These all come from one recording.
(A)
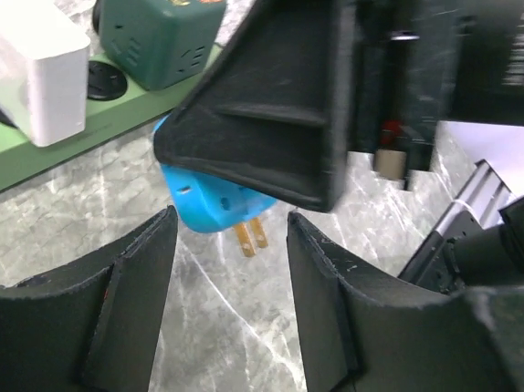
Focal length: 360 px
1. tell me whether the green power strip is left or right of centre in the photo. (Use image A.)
Left.
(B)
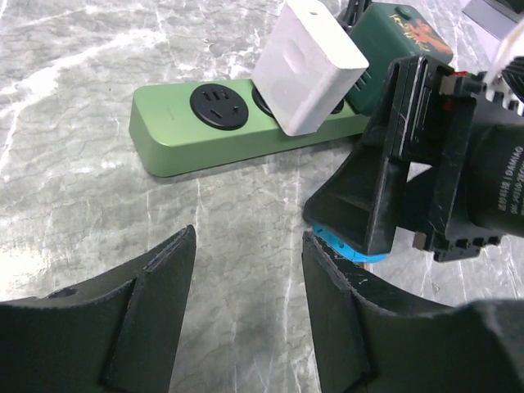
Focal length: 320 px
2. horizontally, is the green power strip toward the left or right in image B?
Left.
